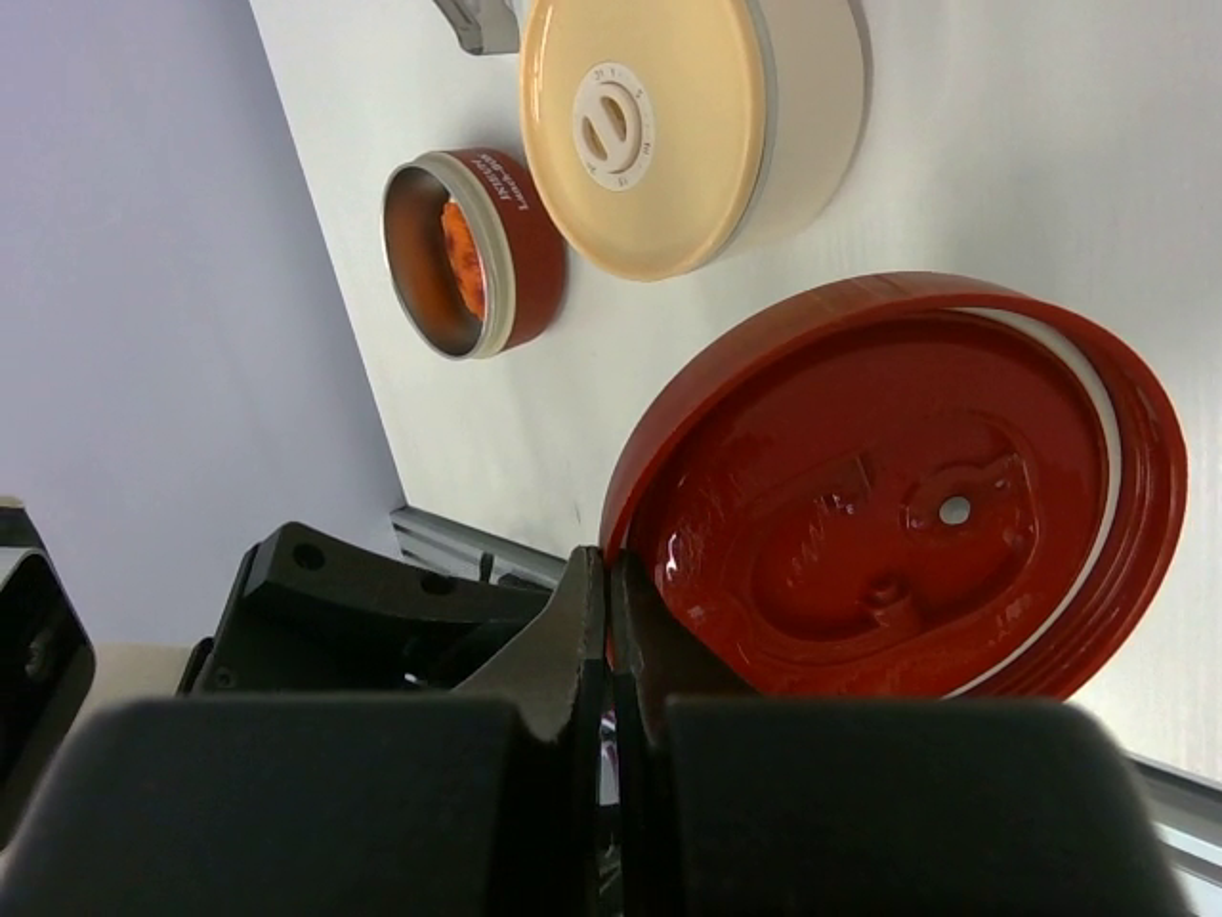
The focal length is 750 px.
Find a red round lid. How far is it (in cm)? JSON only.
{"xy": [898, 516], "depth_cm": 15.3}
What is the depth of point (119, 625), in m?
0.621
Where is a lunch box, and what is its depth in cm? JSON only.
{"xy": [669, 115], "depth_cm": 24.4}
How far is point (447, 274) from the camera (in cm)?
46.7
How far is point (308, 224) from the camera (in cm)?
68.0
